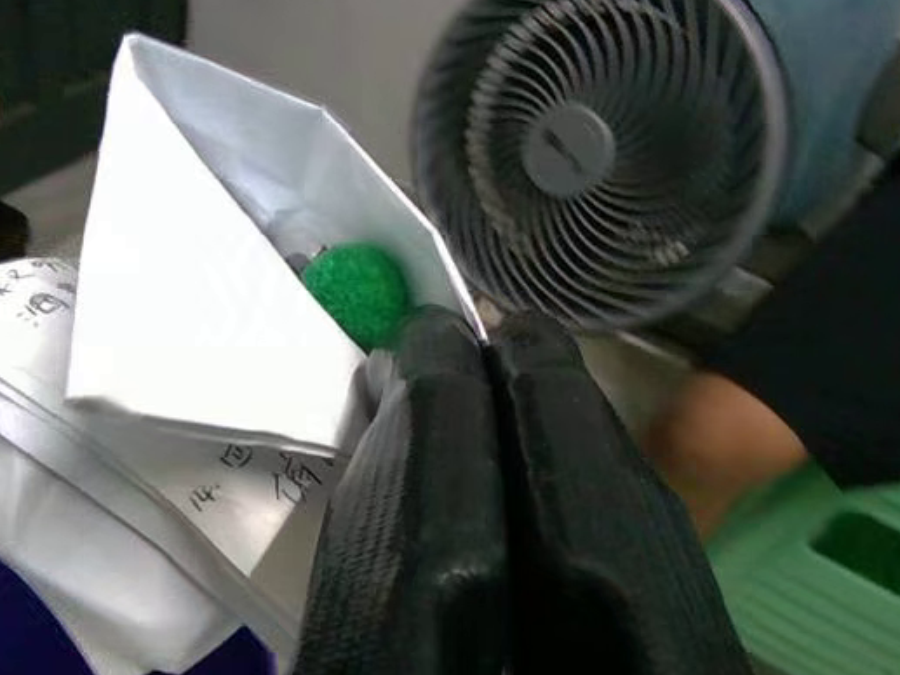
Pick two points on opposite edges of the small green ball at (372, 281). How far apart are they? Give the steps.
Physical size ~ 1.4 cm
Edges: (333, 316), (397, 260)
Size in pixels = sqrt((397 - 333)**2 + (316 - 260)**2) = 85 px
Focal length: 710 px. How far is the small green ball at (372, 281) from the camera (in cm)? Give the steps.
Depth = focal length * physical size / size in pixels = 710 * 1.4 / 85 = 11.7 cm
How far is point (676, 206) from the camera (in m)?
0.45
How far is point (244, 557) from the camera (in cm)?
9.5
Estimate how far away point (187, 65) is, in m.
0.11
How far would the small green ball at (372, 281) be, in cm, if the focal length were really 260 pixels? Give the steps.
Depth = focal length * physical size / size in pixels = 260 * 1.4 / 85 = 4.3 cm
